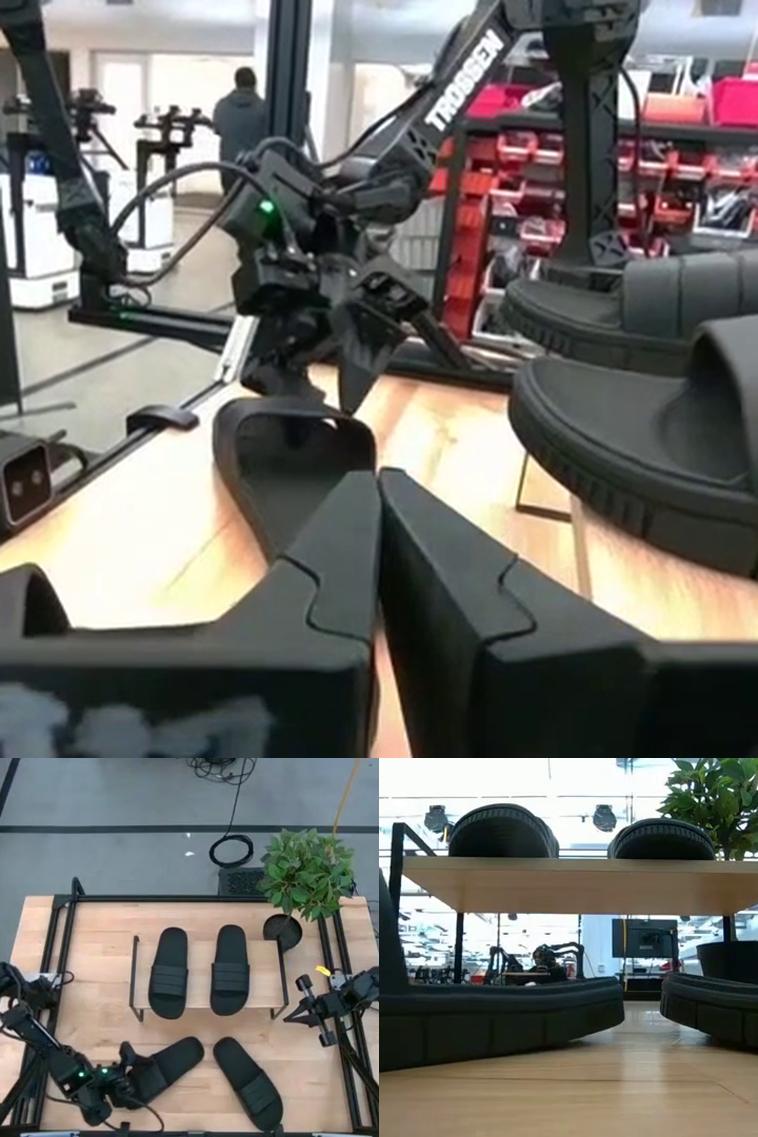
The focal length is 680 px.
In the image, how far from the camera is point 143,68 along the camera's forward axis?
14.739 ft

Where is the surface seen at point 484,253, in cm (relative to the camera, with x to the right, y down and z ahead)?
(35.4, -42.6, 234.6)

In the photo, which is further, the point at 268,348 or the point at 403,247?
the point at 403,247

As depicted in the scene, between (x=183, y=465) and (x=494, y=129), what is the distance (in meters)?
1.998

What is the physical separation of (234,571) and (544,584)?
1.146 ft

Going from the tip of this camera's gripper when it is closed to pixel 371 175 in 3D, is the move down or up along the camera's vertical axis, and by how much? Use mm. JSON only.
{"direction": "up", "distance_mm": 184}

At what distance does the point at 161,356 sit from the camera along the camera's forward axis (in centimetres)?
301.3

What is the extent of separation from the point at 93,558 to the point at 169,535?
0.049 metres

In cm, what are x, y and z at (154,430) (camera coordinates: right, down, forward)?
(-19.1, 4.4, 55.6)

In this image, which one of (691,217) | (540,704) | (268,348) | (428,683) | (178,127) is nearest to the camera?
(540,704)

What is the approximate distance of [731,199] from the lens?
191.2 centimetres

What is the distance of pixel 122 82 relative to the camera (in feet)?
14.905

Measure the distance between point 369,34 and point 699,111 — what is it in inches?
125.91

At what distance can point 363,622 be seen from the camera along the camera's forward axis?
6.0cm

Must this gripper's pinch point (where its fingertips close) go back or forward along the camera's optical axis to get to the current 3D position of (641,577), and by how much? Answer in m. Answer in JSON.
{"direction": "forward", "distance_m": 0.065}

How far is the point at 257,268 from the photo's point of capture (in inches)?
19.72

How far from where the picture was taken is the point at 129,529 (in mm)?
416

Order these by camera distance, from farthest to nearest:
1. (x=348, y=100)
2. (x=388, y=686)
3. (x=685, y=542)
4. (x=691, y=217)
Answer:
1. (x=348, y=100)
2. (x=691, y=217)
3. (x=388, y=686)
4. (x=685, y=542)

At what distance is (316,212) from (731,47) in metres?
4.233

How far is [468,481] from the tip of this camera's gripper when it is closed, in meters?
0.429

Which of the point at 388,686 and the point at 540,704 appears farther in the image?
the point at 388,686

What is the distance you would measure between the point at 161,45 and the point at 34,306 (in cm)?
237.4

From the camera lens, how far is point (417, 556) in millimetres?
77

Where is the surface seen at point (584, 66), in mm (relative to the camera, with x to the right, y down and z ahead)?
(176, -272, 606)

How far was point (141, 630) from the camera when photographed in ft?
1.033

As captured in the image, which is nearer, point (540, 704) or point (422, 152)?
point (540, 704)

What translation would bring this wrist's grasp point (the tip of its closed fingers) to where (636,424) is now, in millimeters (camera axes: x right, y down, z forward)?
(79, -5, 105)
